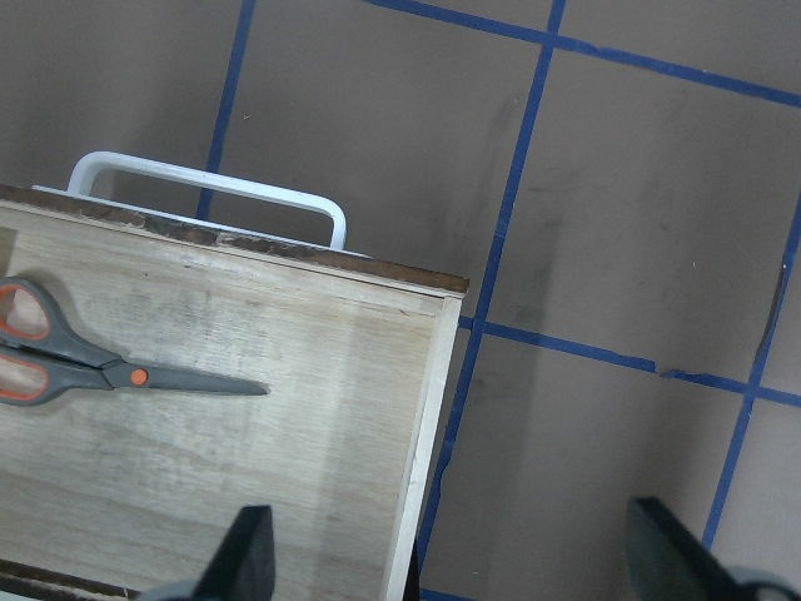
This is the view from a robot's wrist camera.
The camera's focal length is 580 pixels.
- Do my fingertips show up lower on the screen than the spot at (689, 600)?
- No.
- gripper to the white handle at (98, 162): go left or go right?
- I'm going with left.
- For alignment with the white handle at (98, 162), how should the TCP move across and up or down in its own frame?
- Shift 20.0 centimetres left and 12.5 centimetres up.
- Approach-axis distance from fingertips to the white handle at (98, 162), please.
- 20.7 centimetres along the approach axis.
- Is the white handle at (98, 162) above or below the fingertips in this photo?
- The white handle at (98, 162) appears above the fingertips in the photo.
